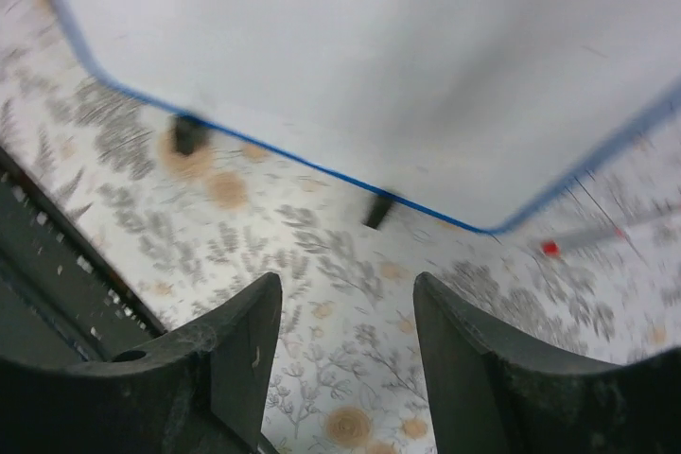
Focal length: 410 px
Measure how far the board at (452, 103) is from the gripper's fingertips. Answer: 4.2 in in a straight line.
